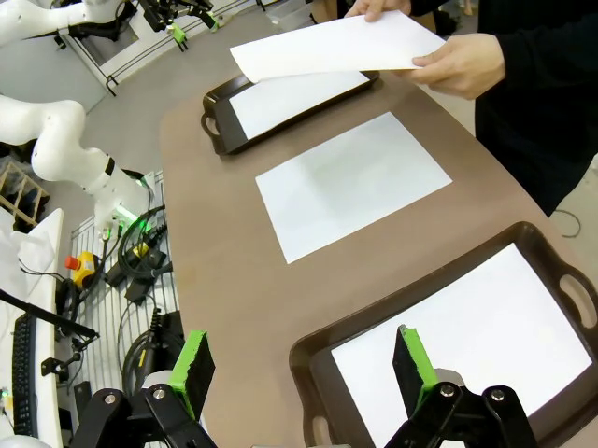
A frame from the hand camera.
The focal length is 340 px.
[request] I need to know which is nearer the camera, the point at (467, 381) or the point at (204, 119).
[reply] The point at (467, 381).
[request] How far does the camera sit from the point at (171, 151) in millimeters?
[reply] 804 mm.
[request] What distance is the point at (576, 175) from the camera at in millimeters?
[reply] 532 mm.
[request] how far away is the point at (146, 315) from the camera in this shot
I need it in millimeters.
[reply] 736 mm.
[request] Give me the range from the camera to the point at (405, 244). I need it in millimeters.
[reply] 469 mm.
[request] How far does the camera sit from the point at (72, 296) in millimeters?
[reply] 807 mm.
[request] In three-dimensional space, how far apart are the point at (171, 151) and the point at (467, 381) in millimeters?
[reply] 803 mm.
